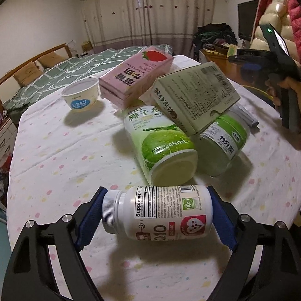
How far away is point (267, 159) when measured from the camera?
0.523 feet

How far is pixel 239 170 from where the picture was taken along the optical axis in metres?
0.15

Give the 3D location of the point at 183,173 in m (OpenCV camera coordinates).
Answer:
(0.031, 0.021, 0.131)

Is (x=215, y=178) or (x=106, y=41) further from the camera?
(x=106, y=41)

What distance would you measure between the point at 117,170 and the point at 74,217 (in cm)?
10.3

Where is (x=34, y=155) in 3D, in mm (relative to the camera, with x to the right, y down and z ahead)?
(-226, 9, 208)

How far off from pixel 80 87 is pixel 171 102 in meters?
0.26

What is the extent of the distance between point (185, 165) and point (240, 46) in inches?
84.00

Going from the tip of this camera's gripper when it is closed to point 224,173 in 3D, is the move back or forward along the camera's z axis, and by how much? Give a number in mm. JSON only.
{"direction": "forward", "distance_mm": 26}

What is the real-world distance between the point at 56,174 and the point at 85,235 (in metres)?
0.15

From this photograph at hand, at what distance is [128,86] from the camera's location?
165 mm

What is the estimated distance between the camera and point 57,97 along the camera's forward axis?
34.3 cm

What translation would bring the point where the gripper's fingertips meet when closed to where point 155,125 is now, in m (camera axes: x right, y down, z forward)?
(0.003, -0.061, 0.009)

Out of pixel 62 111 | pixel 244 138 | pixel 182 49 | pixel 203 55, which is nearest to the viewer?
pixel 244 138

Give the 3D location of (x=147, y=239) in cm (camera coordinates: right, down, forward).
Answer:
(-0.3, 6.9, 9.6)

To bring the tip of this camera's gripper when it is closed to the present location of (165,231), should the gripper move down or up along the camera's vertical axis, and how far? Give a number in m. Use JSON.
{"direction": "down", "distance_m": 0.021}

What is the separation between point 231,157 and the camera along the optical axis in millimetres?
125

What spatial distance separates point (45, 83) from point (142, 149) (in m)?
1.97

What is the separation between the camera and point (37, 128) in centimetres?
26.8

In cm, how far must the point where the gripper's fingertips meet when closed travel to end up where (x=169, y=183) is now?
1.6

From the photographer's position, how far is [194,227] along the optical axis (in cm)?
8.7

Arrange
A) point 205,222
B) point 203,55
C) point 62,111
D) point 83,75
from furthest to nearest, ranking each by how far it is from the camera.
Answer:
point 203,55
point 83,75
point 62,111
point 205,222

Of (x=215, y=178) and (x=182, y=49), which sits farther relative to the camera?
(x=182, y=49)

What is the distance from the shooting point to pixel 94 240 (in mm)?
117

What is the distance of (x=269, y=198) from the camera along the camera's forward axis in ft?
0.41

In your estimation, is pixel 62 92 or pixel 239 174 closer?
pixel 239 174

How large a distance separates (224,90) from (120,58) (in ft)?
5.36
